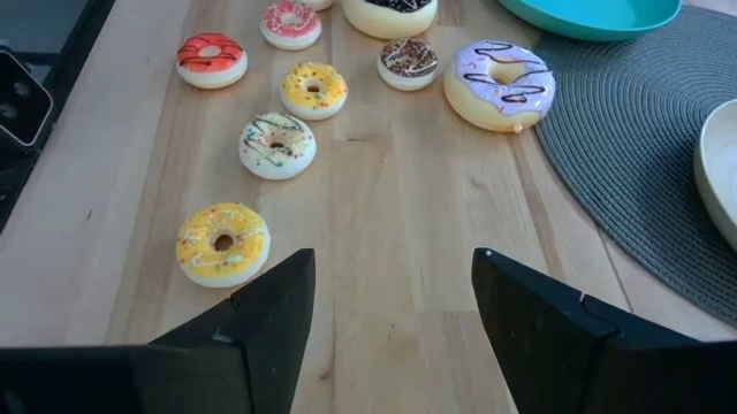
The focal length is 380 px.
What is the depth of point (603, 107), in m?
0.311
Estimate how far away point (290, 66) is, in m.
0.300
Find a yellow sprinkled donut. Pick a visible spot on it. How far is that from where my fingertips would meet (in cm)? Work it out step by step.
Where the fingertips would meet: at (402, 268), depth ≈ 10.9 cm
Yellow sprinkled donut: at (313, 90), depth ≈ 27.6 cm
Ahead = object depth - fingertip depth = 27.6 - 10.9 = 16.7 cm
Right of the fingertips ≈ -4.9 cm
Down from the fingertips ≈ -10.2 cm
Total distance = √(ahead² + right² + down²) = √(16.7² + (-4.9)² + (-10.2)²) = 20.2 cm
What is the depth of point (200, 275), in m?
0.194
